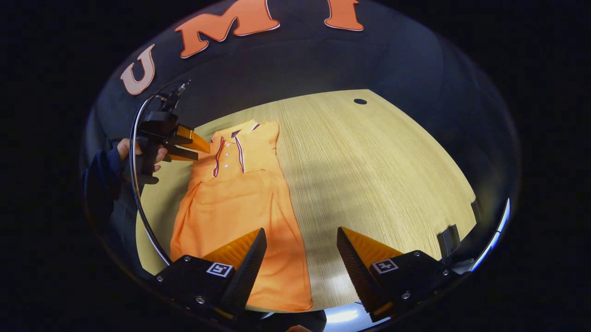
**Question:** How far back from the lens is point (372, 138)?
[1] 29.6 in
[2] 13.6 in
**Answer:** [2]

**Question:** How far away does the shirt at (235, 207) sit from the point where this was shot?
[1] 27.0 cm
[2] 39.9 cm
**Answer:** [1]

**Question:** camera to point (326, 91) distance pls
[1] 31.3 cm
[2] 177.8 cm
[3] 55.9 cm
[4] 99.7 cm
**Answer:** [3]

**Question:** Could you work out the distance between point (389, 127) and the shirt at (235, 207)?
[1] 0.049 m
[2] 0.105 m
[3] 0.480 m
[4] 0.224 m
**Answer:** [3]

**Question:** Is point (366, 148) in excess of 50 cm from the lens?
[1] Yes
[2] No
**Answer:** [2]

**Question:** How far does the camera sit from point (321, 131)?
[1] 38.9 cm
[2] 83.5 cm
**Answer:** [1]

